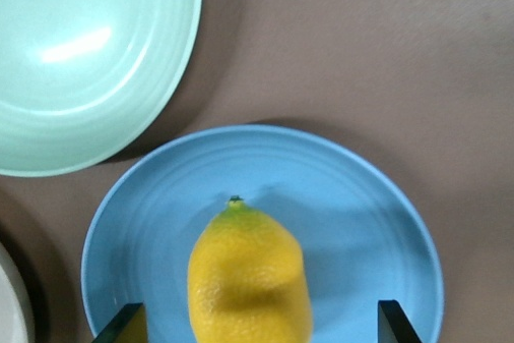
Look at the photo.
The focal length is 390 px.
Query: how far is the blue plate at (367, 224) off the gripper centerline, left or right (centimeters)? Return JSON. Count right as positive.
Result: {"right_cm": 5.3}
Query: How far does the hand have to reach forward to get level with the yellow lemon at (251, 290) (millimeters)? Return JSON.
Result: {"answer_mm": 5}
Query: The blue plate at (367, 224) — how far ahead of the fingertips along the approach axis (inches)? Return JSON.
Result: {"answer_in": 2.0}
